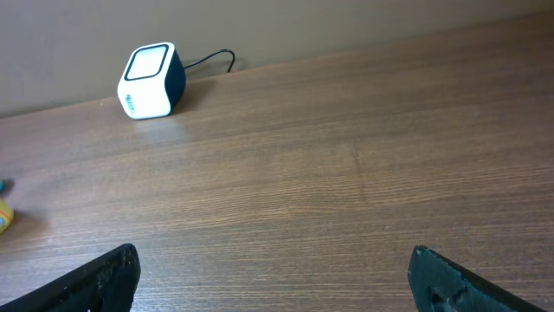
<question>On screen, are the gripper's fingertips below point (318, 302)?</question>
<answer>No</answer>
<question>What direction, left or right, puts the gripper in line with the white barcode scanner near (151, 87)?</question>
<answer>Left</answer>
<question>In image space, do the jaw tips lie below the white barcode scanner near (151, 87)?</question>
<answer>Yes</answer>
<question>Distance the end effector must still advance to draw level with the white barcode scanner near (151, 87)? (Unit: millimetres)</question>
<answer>Approx. 384 millimetres</answer>
